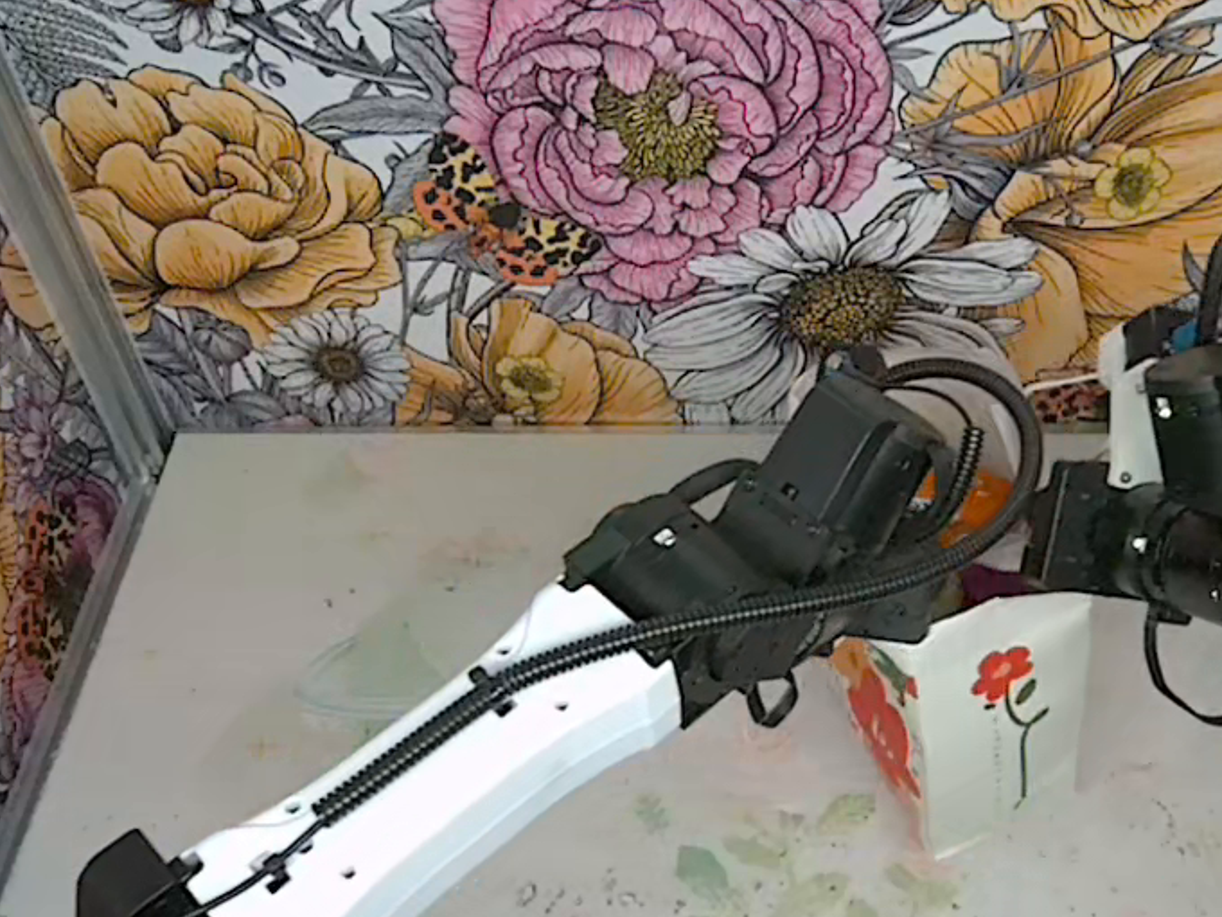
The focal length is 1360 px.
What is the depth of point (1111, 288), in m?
1.158
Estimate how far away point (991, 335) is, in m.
1.198
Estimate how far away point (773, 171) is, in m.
1.061
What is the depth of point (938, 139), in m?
1.047
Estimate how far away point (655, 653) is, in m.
0.507
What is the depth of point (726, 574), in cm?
52.9
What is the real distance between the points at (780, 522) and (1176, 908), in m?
0.539
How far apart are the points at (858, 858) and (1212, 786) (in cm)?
28.0
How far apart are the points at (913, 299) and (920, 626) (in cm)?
54.3
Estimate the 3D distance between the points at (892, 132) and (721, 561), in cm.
62.1
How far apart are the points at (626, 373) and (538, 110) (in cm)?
26.2
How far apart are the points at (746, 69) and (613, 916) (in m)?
0.614
